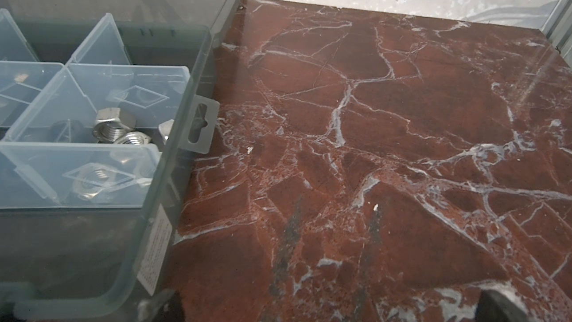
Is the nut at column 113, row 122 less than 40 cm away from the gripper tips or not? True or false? true
